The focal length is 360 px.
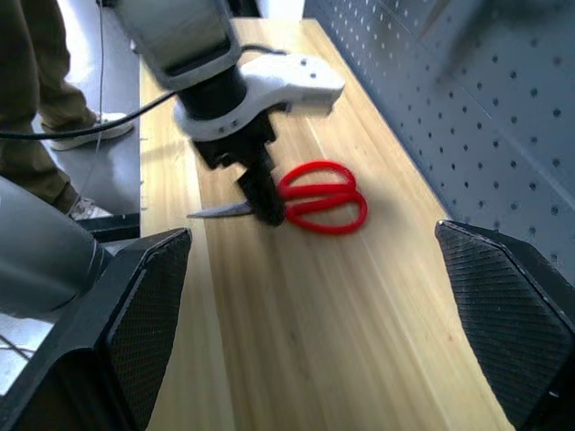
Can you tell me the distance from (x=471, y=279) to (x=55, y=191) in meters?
1.041

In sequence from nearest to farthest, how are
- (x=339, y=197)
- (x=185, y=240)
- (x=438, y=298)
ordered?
(x=185, y=240) < (x=438, y=298) < (x=339, y=197)

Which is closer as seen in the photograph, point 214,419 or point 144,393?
point 144,393

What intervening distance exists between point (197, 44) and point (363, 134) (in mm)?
285

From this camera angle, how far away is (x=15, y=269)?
287 mm

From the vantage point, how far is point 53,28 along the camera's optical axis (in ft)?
2.788

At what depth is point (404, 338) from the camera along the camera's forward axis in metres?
0.272

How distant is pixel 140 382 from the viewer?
67 mm

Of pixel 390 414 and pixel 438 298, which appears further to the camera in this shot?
pixel 438 298

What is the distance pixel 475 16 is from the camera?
30.2cm

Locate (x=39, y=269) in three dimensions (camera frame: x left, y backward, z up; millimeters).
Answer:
(211, -302, -46)

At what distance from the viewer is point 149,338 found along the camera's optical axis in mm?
72

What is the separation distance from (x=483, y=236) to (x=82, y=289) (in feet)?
1.176

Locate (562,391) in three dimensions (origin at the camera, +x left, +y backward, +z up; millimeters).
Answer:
(-46, -61, -30)

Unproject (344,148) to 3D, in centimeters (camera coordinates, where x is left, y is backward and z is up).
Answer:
(-6.5, -40.9, 7.6)

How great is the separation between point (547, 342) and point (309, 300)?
0.735 ft

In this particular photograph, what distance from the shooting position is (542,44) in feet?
0.826

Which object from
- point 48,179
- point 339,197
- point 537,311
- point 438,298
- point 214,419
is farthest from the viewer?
point 48,179

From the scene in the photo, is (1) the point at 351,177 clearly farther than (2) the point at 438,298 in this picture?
Yes

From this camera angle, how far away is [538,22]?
251 mm

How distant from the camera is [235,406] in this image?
22.5 cm

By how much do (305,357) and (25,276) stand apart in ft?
0.789

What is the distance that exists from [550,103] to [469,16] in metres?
0.112
